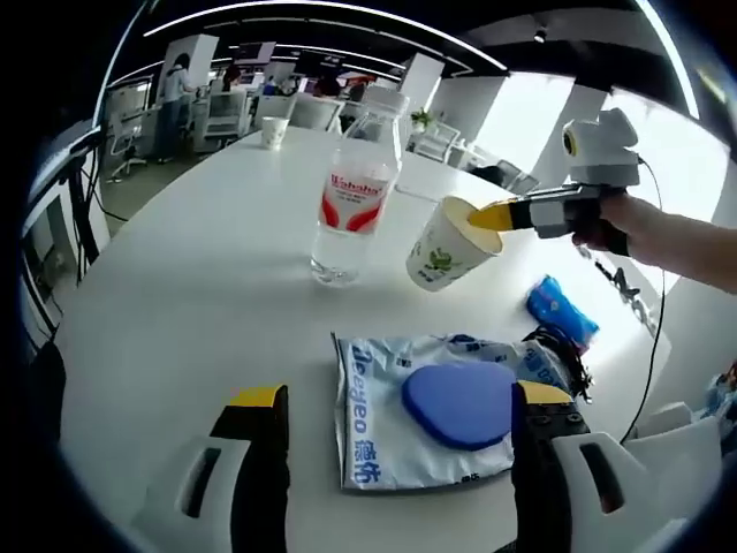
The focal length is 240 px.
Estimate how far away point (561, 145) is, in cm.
210.4
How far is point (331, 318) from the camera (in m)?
0.201
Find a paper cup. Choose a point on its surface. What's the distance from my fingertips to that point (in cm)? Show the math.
Where the fingertips would meet: pixel (386, 378), depth: about 12.4 cm
Paper cup: pixel (451, 247), depth: about 20.4 cm
Forward = object depth - fingertip depth = 20.4 - 12.4 = 8.0 cm
Right of the fingertips: about 5.5 cm
Down from the fingertips: about -8.3 cm
Distance = sqrt(forward^2 + right^2 + down^2) = sqrt(8.0^2 + 5.5^2 + (-8.3)^2) = 12.8 cm
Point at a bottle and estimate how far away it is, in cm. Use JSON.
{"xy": [362, 177], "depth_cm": 16.0}
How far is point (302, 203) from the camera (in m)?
0.333
